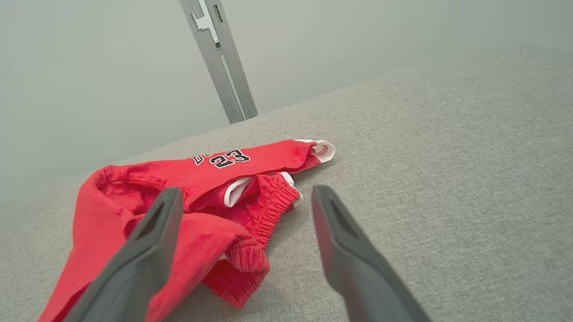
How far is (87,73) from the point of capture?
69.0 cm

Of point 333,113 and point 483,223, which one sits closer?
point 483,223

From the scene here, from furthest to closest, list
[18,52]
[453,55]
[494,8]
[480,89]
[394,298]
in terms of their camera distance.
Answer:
[494,8]
[18,52]
[453,55]
[480,89]
[394,298]

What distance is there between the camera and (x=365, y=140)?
13.79 inches

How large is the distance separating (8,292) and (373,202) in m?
0.368

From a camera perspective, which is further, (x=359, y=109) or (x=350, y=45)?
(x=350, y=45)

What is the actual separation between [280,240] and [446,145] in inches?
6.90

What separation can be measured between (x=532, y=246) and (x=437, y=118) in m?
0.168

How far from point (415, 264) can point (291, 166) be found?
0.125 m

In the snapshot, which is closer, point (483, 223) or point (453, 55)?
point (483, 223)

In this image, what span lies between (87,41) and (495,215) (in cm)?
77.5

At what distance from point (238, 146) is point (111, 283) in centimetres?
35.3

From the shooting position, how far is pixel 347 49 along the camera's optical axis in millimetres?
758

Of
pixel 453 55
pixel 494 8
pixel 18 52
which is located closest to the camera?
pixel 453 55

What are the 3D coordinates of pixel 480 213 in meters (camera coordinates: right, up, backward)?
(0.134, -0.037, -0.246)

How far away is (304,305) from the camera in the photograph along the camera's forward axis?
0.215 m

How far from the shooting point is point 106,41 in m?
0.664

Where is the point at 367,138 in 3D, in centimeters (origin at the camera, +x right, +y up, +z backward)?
(8.3, 2.3, -35.4)

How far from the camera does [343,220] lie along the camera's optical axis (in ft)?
0.302

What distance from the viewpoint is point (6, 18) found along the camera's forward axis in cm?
60.5

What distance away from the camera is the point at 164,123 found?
0.779 meters

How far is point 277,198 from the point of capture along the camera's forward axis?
25.9cm

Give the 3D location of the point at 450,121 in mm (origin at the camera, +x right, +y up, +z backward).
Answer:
(160, 39, -346)
